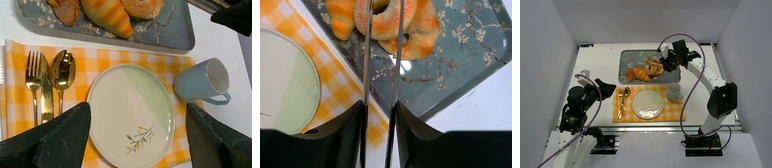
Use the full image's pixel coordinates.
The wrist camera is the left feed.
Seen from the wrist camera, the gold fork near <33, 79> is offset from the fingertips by 17cm to the left.
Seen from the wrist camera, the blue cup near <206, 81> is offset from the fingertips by 13cm to the right.
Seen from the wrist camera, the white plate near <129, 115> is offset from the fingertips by 3cm to the left.
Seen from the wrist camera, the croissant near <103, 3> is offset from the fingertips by 8cm to the left.
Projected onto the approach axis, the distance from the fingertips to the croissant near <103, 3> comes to 31cm.
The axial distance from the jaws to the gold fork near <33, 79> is 15cm.
